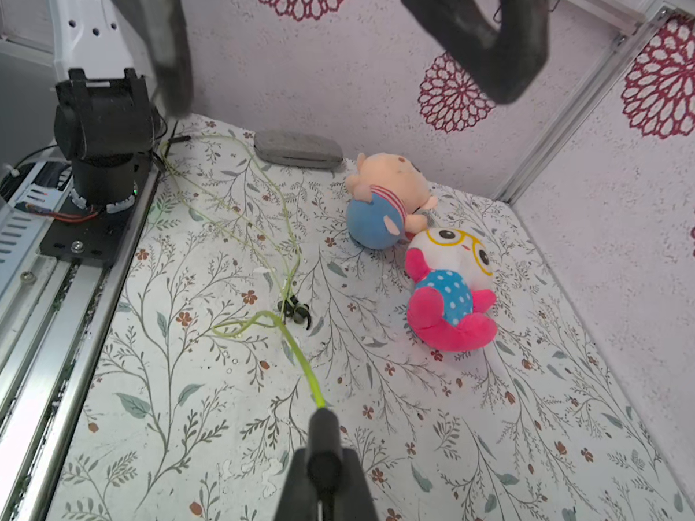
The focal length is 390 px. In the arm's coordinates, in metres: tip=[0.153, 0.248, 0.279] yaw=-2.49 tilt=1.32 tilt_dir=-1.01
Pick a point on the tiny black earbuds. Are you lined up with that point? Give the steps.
Tiny black earbuds: pixel (294, 312)
Going straight down, the gripper lands: below the image
Offset right in the image ≈ 0.049 m
Offset up in the image ≈ 0.261 m
Image right, in the arm's axes = (cos(yaw), sin(yaw)) = (cos(-2.49), sin(-2.49)) = (-0.795, -0.606)
Image up, in the arm's axes = (-sin(yaw), cos(yaw)) = (0.606, -0.795)
Move = offset right × image right + offset up × image up = 0.049 × (-0.795, -0.606) + 0.261 × (0.606, -0.795) = (0.119, -0.237) m
Target = tip + move = (0.153, 0.248) + (0.119, -0.237) = (0.272, 0.011) m
Length of the move = √(0.119² + (-0.237)²) = 0.265 m
Lined up (within 0.02 m)? 0.265 ≥ 0.02, so no
